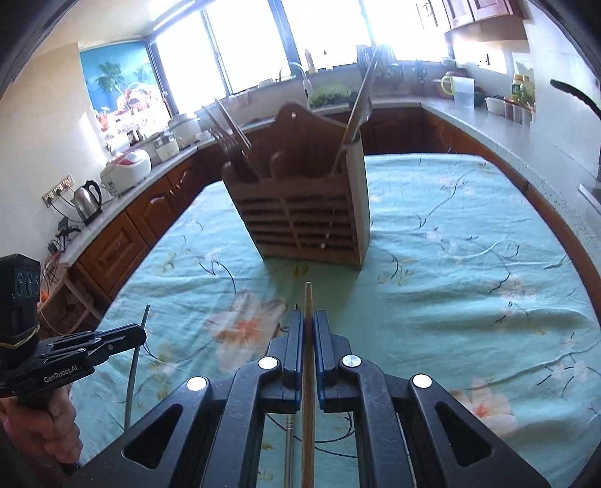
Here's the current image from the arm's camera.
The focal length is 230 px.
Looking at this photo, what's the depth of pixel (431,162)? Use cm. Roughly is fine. Approximately 42 centimeters
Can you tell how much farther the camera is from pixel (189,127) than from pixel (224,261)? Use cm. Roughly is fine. Approximately 112 centimeters
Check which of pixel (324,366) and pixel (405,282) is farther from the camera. Pixel (405,282)
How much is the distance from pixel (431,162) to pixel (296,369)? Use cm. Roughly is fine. Approximately 51 centimeters
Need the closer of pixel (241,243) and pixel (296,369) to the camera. Pixel (296,369)
